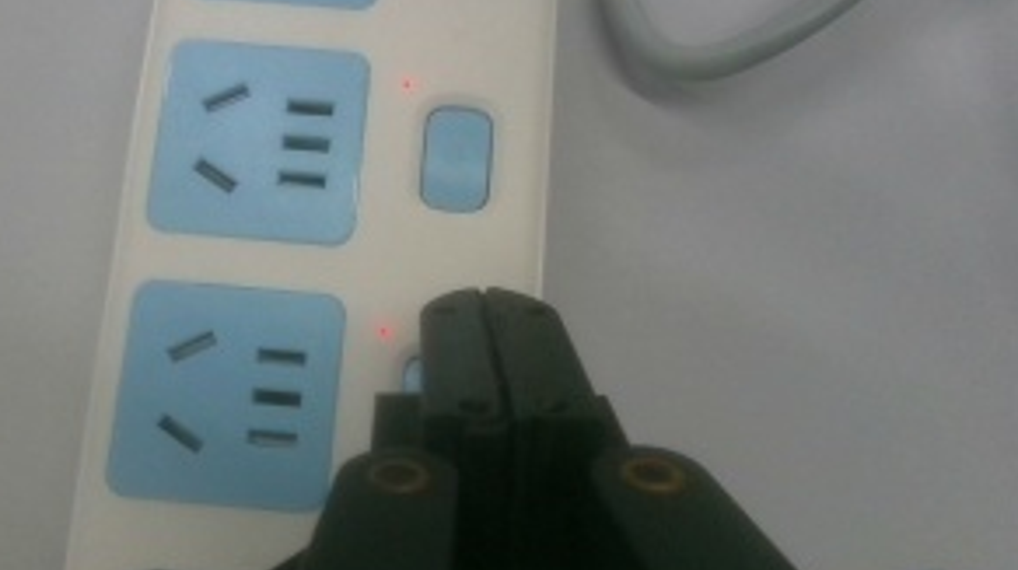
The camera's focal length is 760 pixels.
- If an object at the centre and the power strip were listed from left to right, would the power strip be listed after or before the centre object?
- Before
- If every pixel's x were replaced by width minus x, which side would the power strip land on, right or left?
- Right
